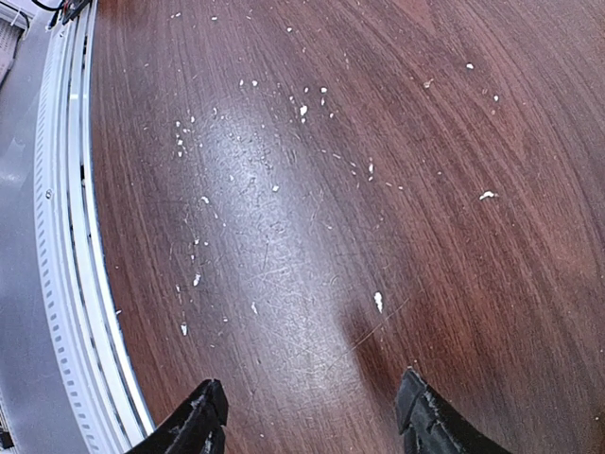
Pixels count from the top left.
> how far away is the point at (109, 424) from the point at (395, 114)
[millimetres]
Just about 310 mm.
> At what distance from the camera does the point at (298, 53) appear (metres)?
0.169 m.
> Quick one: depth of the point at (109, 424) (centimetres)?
Maybe 19.9 cm.
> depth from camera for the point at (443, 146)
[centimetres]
I'd estimate 13.6 cm.
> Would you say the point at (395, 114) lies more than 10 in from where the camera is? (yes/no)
no
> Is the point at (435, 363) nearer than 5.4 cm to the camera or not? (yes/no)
no
